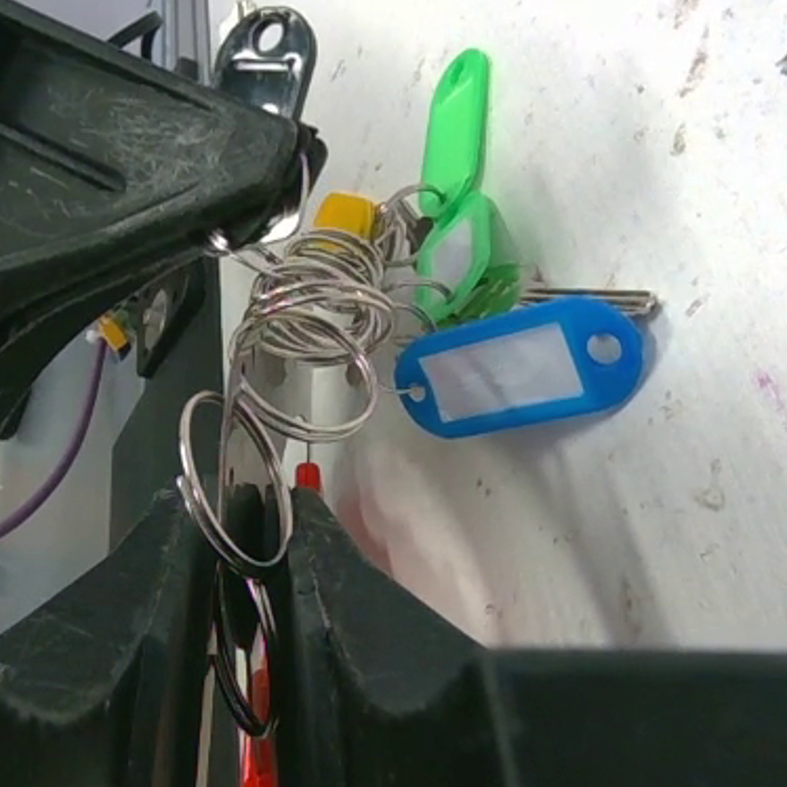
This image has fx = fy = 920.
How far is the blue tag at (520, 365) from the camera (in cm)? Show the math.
True size ≈ 2.2 cm
Endpoints: (510, 311), (531, 423)
Size in the image = √((531 − 510)² + (423 − 311)²) = 114 px
Depth = focal length × true size / size in the image = 920 × 2.2 / 114 = 17.8 cm
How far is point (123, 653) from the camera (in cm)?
7.6
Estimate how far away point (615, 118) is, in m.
0.183
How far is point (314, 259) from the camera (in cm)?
18.1
